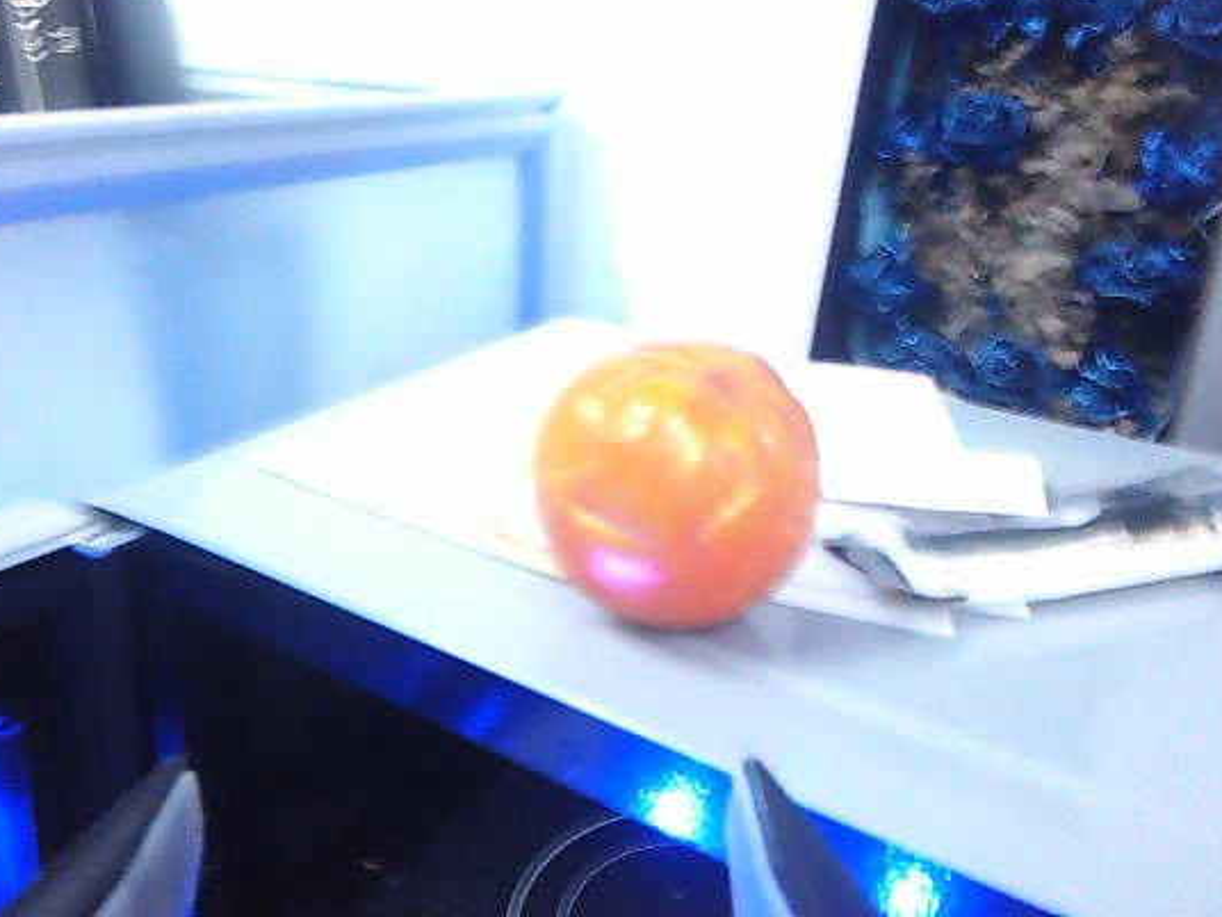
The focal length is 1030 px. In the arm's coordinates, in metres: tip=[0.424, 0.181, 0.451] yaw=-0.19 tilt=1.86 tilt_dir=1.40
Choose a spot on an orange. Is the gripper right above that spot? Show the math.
Orange: at (680, 484)
Going straight down, the gripper lands: below the image
Error right in the image ≈ 0.035 m
Error up in the image ≈ 0.149 m
Image right, in the arm's axes = (cos(yaw), sin(yaw)) = (cos(-0.19), sin(-0.19)) = (0.982, -0.189)
Image up, in the arm's axes = (-sin(yaw), cos(yaw)) = (0.189, 0.982)
Move = error right × image right + error up × image up = 0.035 × (0.982, -0.189) + 0.149 × (0.189, 0.982) = (0.063, 0.140) m
New position = tip + move = (0.424, 0.181) + (0.063, 0.140) = (0.487, 0.321) m
Distance to move = √(0.063² + 0.140²) = 0.154 m
Lined up (within 0.02 m)? 0.154 ≥ 0.02, so no
